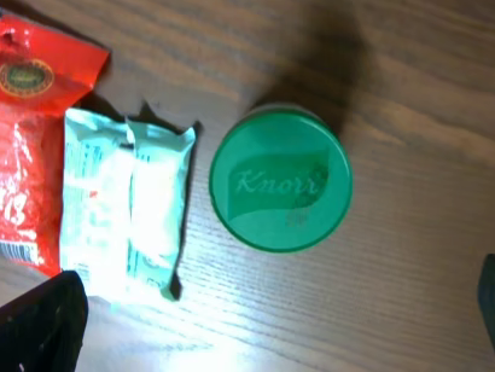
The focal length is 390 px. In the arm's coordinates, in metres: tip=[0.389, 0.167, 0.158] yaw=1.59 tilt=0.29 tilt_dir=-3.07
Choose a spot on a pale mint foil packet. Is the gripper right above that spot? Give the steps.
Pale mint foil packet: pixel (126, 166)
Going straight down, the gripper lands at: (275, 205)
Offset right in the image ≈ -0.091 m
Offset up in the image ≈ 0.008 m
Image right, in the arm's axes = (cos(yaw), sin(yaw)) = (cos(1.59), sin(1.59)) = (-0.019, 1.000)
Image up, in the arm's axes = (-sin(yaw), cos(yaw)) = (-1.000, -0.019)
Move = offset right * image right + offset up * image up = -0.091 * (-0.019, 1.000) + 0.008 * (-1.000, -0.019) = (-0.006, -0.091) m
New position = tip + move = (0.389, 0.167) + (-0.006, -0.091) = (0.383, 0.076) m
Distance to move = sqrt((-0.006)^2 + (-0.091)^2) = 0.091 m
Lined up (within 0.02 m)? 0.091 >= 0.02, so no
